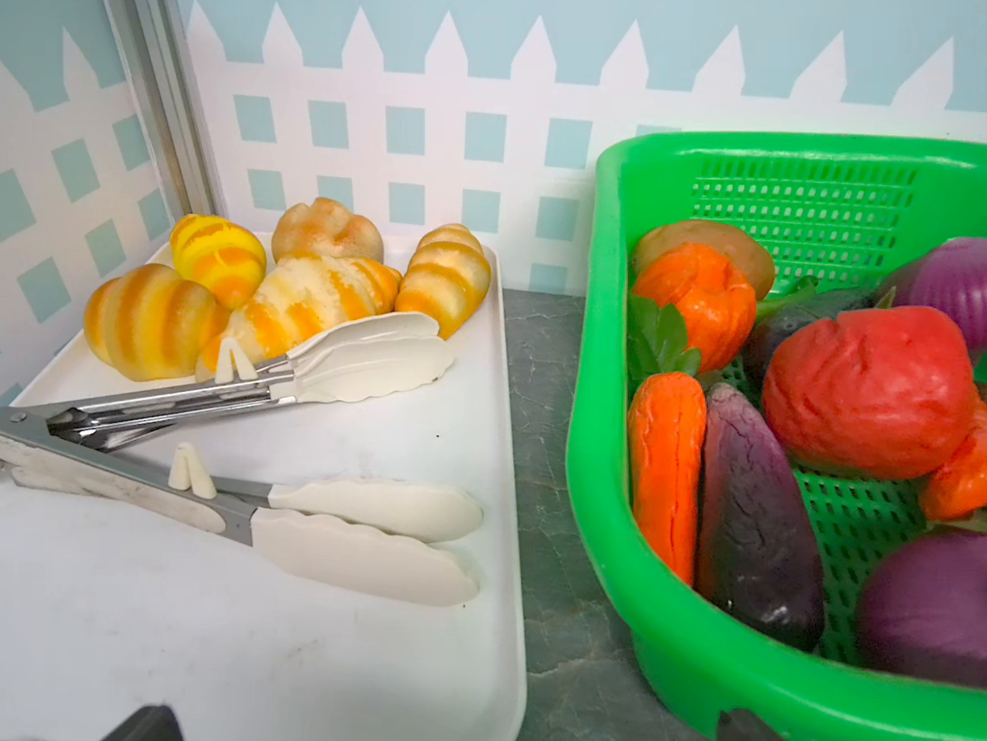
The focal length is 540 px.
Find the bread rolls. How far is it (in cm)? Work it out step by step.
Pixel: (153, 320)
Edge pixels: (118, 371), (182, 276)
Size in the image = √((182 − 118)² + (371 − 276)²) = 115 px
True size ≈ 6.4 cm
Depth = focal length × true size / size in the image = 540 × 6.4 / 115 = 30.1 cm
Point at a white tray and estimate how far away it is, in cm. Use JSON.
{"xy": [10, 651], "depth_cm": 20.6}
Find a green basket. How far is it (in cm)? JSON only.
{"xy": [597, 433], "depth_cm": 16.2}
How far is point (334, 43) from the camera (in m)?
0.381
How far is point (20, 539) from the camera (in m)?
0.240
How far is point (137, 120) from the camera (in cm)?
40.3
